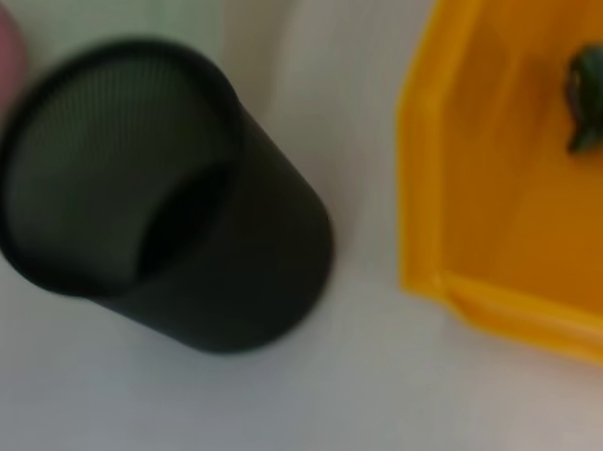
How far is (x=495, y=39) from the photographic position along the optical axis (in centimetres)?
26.7

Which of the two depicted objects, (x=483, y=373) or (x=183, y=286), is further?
(x=483, y=373)

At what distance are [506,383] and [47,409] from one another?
0.18 meters

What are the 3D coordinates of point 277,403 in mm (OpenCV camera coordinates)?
(-9, 65, 344)

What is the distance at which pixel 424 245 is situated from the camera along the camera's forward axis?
0.27 m

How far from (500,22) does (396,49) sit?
11.4 cm

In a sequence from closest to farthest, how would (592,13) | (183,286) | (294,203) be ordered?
(183,286) → (294,203) → (592,13)

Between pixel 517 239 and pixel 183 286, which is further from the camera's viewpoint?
pixel 517 239

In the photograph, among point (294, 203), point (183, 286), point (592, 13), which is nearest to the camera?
point (183, 286)

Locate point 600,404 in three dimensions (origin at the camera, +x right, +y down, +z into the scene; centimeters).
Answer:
(9.9, 6.0, 31.0)

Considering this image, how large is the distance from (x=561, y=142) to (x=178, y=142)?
0.452 ft

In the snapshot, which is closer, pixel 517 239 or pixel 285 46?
pixel 517 239

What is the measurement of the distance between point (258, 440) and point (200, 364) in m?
0.04

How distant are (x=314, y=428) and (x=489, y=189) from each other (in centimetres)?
10.7

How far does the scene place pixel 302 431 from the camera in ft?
1.11

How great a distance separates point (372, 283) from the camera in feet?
1.14

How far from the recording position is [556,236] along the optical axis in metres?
0.33

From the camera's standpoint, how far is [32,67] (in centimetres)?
42.0

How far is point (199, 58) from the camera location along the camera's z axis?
0.911 ft

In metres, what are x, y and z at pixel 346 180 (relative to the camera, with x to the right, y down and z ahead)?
(0.017, -0.018, 0.366)

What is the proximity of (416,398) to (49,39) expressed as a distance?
233 millimetres

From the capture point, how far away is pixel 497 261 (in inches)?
13.08

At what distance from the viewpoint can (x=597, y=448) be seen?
306mm
